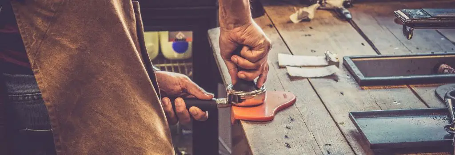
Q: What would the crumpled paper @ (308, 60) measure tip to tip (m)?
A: 0.15
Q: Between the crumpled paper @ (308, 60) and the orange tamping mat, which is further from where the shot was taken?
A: crumpled paper
